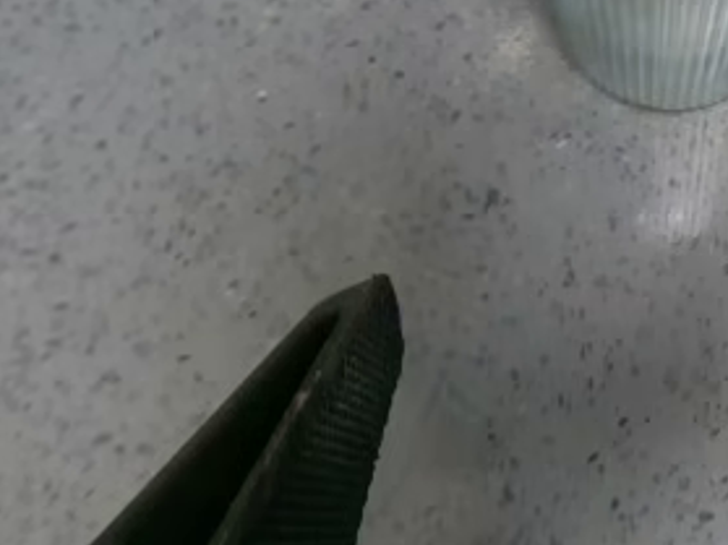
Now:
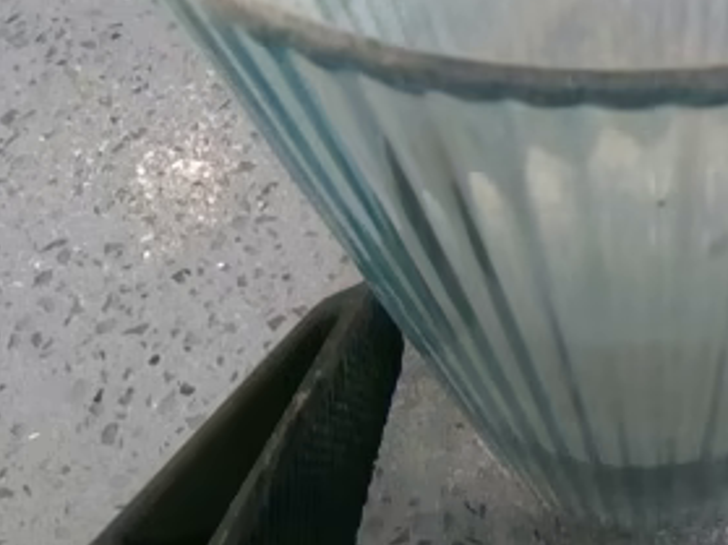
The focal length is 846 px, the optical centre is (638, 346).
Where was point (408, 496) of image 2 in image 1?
[552, 113]
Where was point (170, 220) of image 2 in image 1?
out of view
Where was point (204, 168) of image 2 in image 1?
out of view
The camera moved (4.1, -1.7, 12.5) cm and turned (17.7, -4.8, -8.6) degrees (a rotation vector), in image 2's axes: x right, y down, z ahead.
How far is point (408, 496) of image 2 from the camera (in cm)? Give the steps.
Match in image 1: (552, 113)
Lens distortion: small
Without the rotation = (552, 113) rotated by (-17.7, 4.8, 8.6) degrees = (640, 375)
Shift in x = 640 - 408 = 232 px
Pixels from centre = 640 - 638 = 2 px
Depth = (focal length * move right - pixels from centre * move ahead) / shift = (846 * 4.1 - 2 * 12.5) / 232 = (3468.6 - 25) / 232 = 3443.6 / 232 = 14.8 cm
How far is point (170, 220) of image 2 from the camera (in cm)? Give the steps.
Match in image 1: out of view, so can't triangulate
Estimated depth ~ 17.8 cm
